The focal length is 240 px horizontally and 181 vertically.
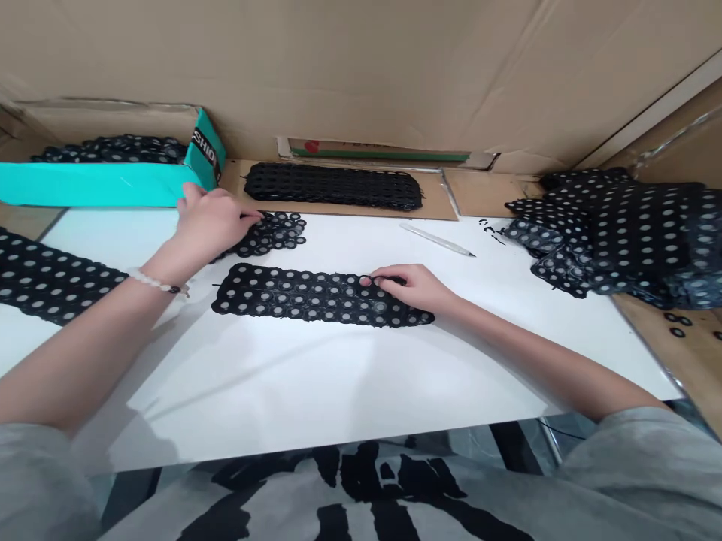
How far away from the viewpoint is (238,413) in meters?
0.250

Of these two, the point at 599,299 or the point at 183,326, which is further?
the point at 599,299

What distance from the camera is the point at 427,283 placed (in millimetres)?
302

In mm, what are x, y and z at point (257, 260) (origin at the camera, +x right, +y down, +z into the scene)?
(-153, -21, 357)

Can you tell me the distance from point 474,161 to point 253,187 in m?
0.502

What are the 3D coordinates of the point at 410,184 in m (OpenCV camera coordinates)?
(0.094, -0.219, 0.459)

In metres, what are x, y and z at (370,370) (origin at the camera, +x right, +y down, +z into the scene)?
(0.011, 0.156, 0.290)

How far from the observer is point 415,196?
0.446 m

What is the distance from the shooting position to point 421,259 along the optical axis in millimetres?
398

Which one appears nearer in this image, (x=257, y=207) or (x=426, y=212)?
(x=257, y=207)

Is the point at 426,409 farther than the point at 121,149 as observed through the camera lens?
No

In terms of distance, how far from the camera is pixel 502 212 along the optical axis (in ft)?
1.633

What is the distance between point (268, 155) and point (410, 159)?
11.97 inches

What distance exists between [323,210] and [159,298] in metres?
0.295

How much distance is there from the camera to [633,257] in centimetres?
37.4

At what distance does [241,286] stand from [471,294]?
1.110ft

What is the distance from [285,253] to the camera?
0.371m

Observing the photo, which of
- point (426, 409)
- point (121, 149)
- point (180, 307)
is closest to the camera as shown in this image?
point (426, 409)

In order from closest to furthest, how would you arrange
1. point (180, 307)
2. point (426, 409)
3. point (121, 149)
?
point (426, 409) < point (180, 307) < point (121, 149)

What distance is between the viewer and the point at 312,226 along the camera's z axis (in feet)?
1.343

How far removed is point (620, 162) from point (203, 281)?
85.2 cm

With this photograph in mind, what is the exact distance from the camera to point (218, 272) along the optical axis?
0.341 meters

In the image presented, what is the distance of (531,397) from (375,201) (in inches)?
16.91
